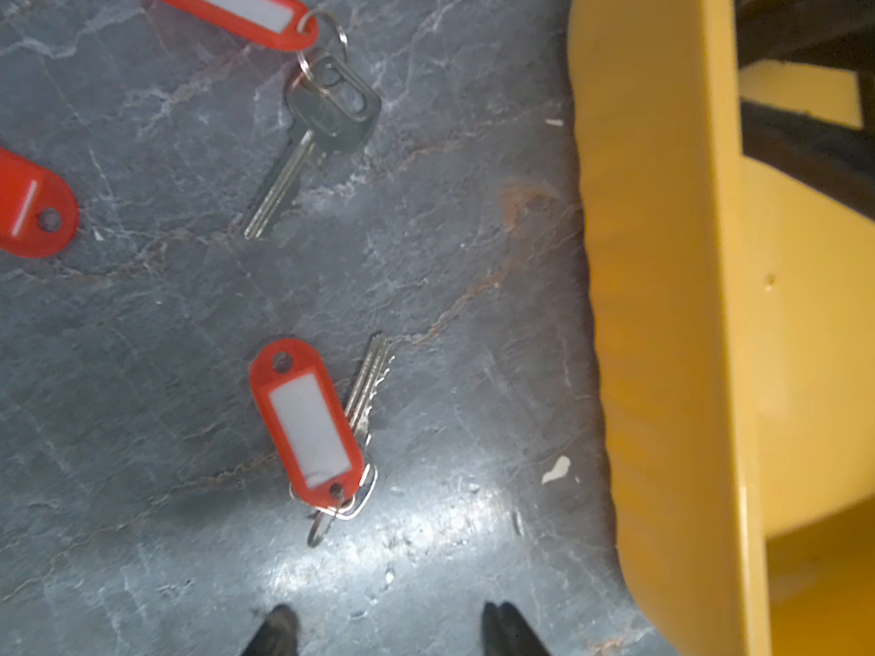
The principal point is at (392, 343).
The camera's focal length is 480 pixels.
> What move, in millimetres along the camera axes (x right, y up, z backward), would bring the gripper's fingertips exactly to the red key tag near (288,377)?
-29, 44, -43
